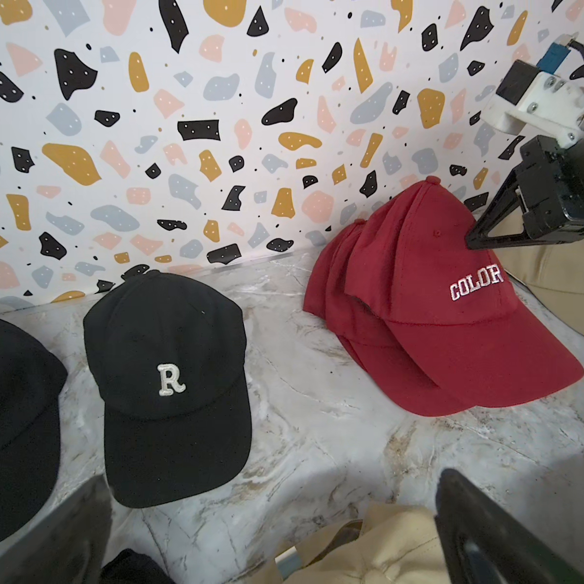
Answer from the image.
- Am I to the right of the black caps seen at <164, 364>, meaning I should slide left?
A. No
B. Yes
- B
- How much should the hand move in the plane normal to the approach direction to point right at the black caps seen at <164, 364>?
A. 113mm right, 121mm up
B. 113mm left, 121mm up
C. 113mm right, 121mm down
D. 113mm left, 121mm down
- D
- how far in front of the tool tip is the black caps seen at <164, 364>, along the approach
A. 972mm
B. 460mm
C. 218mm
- C
